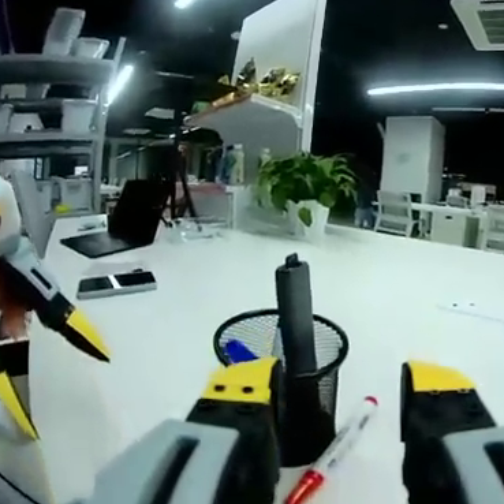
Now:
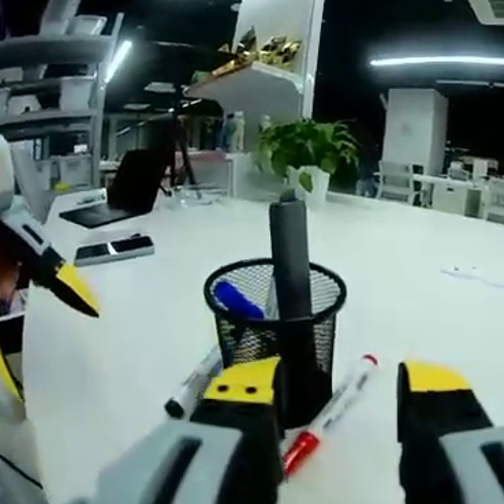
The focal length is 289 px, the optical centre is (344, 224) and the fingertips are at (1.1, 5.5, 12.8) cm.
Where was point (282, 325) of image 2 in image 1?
[288, 379]
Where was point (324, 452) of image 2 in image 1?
[329, 487]
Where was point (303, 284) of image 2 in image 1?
[308, 342]
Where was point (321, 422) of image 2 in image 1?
[326, 461]
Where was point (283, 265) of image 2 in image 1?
[288, 325]
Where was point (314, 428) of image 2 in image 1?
[319, 466]
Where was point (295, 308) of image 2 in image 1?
[300, 363]
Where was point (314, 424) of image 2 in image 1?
[319, 462]
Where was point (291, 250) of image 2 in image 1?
[297, 312]
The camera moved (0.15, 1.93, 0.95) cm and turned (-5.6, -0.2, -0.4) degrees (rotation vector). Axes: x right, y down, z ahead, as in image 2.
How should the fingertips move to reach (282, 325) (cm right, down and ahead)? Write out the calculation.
Same point in image 1: (288, 379)
Lens distortion: too large to triangulate
Depth by eye ≈ 13.4 cm
Right of the camera ≈ -3.1 cm
Down from the camera ≈ 5.0 cm
From the fingertips = (right, down, depth) - fingertips = (-3.1, 5.0, 13.4) - (1.1, 5.5, 12.8) = (-4.2, -0.5, 0.6) cm
Between the fingers? maybe
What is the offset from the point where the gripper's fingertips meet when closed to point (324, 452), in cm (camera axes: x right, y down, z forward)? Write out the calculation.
Same point in image 1: (329, 487)
Lens distortion: too large to triangulate
Depth by eye ≈ 14.2 cm
Right of the camera ≈ -1.3 cm
Down from the camera ≈ 14.6 cm
From the fingertips = (right, down, depth) - fingertips = (-1.3, 14.6, 14.2) - (1.1, 5.5, 12.8) = (-2.4, 9.1, 1.4) cm
Between the fingers? no
